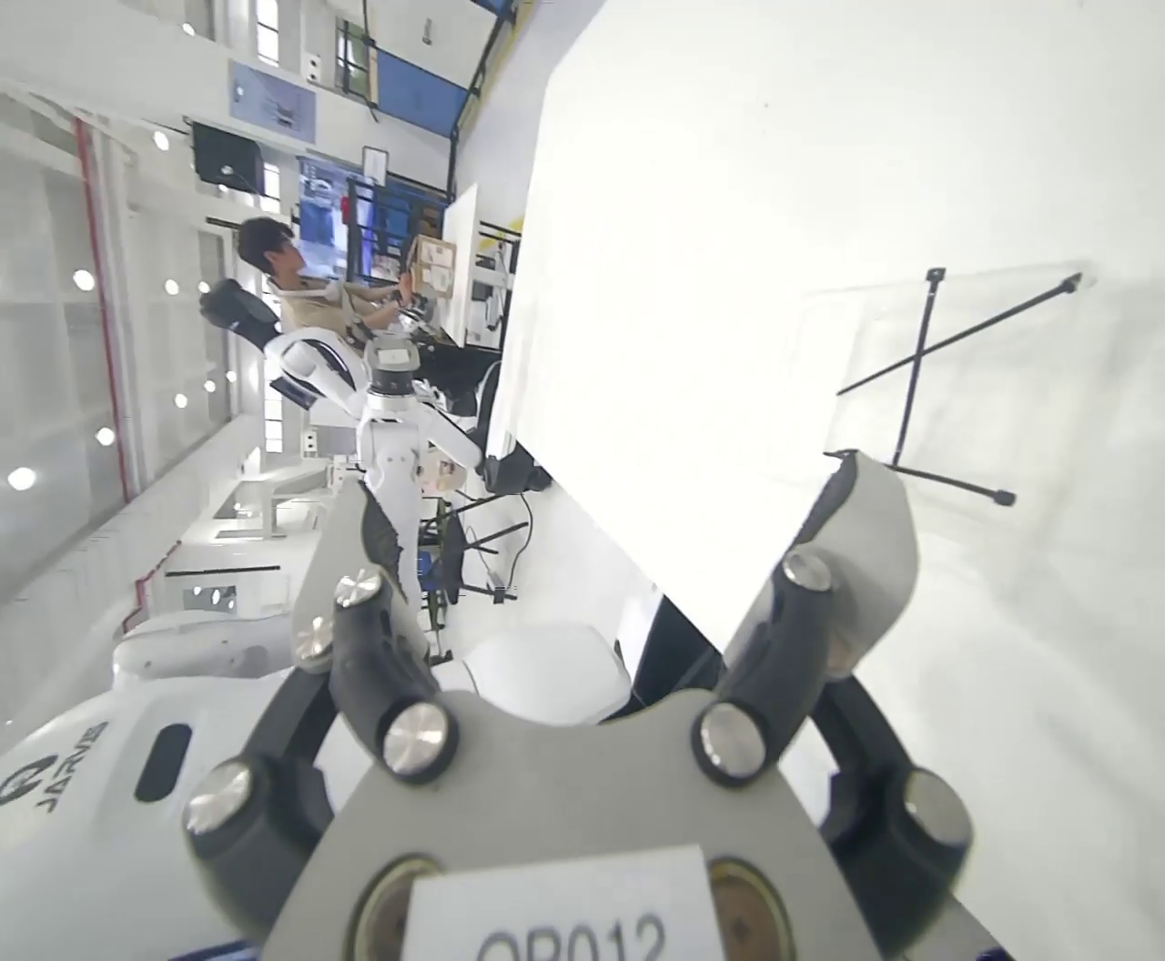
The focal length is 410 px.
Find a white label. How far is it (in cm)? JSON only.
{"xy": [644, 905], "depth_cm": 4.3}
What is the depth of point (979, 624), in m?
0.166
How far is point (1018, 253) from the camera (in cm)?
16.5
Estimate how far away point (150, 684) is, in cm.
38.7
